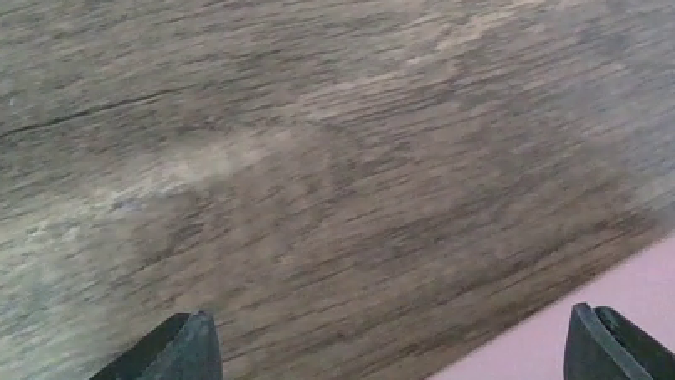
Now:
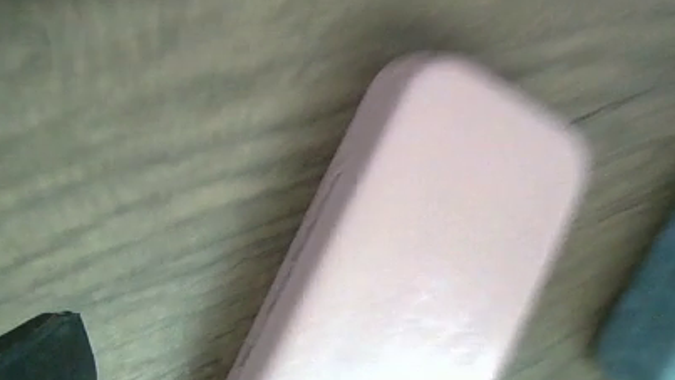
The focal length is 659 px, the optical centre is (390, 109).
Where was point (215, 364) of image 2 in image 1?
out of view
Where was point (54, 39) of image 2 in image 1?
[206, 201]
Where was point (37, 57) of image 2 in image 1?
[187, 227]
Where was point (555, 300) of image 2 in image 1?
out of view
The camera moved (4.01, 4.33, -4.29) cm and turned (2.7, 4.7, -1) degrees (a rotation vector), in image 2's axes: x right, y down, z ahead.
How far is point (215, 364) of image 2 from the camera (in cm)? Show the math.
Same point in image 1: out of view, so can't triangulate
Depth ~ 19.4 cm
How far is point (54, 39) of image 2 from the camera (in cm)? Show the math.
Same point in image 1: (206, 201)
Lens distortion: small
With the camera's turn undone = (206, 201) rotated by (-2.7, -4.7, 1) degrees = (143, 232)
Disparity in y = 232 - 39 = 193 px
Pixels from centre = 232 - 109 = 123 px
Depth = (focal length * move down - pixels from centre * move ahead) / disparity = (659 * 4.33 - 123 * (-4.29)) / 193 = (2853.47 - (-527.67)) / 193 = 3381.14 / 193 = 17.5 cm
